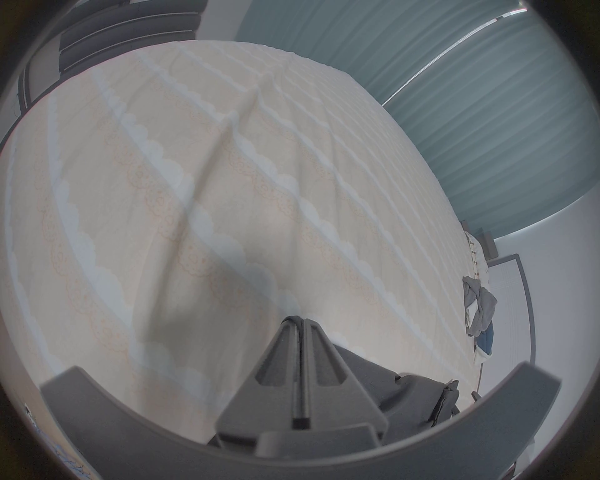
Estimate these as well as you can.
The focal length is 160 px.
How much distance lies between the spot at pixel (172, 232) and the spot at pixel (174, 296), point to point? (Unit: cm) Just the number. 3.7
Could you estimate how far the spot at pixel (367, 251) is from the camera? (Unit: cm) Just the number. 17.2
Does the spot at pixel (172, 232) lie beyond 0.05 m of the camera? Yes
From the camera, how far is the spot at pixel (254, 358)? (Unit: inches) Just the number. 3.4
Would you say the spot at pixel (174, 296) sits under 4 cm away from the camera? No
